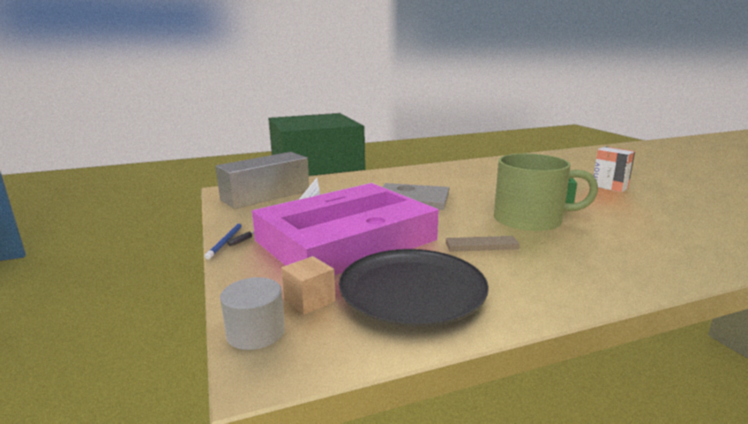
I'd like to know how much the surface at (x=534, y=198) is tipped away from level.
90°
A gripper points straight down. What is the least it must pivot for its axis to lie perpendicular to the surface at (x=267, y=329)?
90°
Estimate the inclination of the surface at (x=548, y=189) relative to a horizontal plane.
90°
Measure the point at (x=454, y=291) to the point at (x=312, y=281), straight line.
0.13 m
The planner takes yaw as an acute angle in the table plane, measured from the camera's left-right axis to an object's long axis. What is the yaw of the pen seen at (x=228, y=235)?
83°
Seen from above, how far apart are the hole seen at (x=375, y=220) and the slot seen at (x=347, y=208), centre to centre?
0.05 m
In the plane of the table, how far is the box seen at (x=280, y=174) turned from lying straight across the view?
39°
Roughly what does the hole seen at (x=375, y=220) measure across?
0.02 m
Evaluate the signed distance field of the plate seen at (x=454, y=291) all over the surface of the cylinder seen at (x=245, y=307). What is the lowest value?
0.05 m
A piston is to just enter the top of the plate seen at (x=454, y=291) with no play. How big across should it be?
0.13 m
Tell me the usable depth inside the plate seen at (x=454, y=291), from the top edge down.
0.01 m
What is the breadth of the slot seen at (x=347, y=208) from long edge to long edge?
0.04 m
